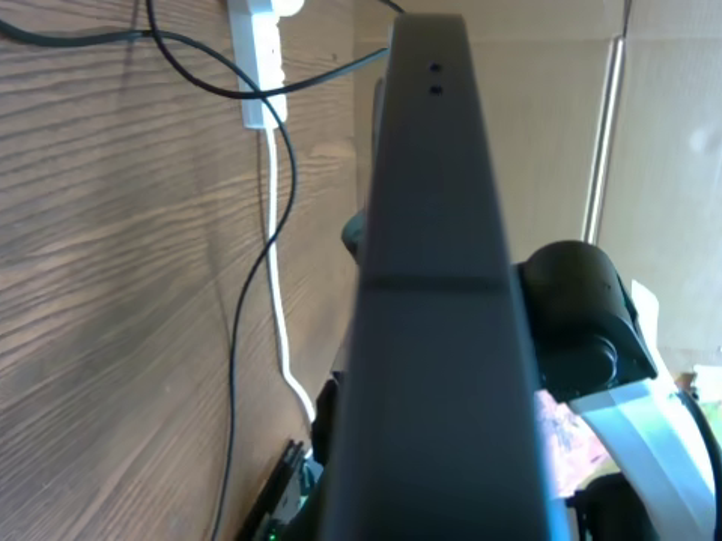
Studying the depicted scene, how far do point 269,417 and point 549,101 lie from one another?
668 millimetres

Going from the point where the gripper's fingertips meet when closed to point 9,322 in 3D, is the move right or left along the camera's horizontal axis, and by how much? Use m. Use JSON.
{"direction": "left", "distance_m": 0.185}

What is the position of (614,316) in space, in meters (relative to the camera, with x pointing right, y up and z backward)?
(0.130, -0.024, -0.243)

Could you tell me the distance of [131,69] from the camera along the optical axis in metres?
0.33

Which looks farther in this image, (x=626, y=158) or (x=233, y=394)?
(x=626, y=158)

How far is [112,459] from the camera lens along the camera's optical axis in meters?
0.34

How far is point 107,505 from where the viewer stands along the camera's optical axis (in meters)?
0.34

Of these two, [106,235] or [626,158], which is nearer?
[106,235]

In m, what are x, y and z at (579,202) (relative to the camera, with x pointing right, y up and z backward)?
(0.395, 0.124, -0.857)

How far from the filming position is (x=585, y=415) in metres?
0.29

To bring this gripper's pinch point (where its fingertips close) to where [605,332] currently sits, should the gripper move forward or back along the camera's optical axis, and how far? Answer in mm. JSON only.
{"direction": "forward", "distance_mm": 150}

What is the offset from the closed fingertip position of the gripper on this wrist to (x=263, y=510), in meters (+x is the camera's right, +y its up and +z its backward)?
(-0.114, -0.237, -0.461)

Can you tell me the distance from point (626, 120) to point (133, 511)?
86.1cm

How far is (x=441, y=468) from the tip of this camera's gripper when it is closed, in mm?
54

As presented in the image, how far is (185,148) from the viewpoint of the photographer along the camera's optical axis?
39.5 cm

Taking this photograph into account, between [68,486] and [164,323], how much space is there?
0.403 feet

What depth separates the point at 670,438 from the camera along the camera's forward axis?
0.29 meters

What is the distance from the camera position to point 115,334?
332mm

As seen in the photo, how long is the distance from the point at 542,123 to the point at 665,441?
25.68 inches

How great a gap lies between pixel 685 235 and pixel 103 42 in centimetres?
91.0

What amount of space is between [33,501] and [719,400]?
112.4 centimetres

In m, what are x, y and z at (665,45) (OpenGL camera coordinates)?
(0.483, 0.357, -0.740)

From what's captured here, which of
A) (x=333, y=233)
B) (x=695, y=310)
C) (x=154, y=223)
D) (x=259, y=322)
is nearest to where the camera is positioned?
(x=154, y=223)

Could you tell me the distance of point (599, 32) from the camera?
756 millimetres

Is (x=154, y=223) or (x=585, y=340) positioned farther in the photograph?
(x=154, y=223)

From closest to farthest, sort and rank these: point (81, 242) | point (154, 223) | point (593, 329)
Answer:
point (593, 329), point (81, 242), point (154, 223)

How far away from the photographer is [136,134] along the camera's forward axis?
1.114ft
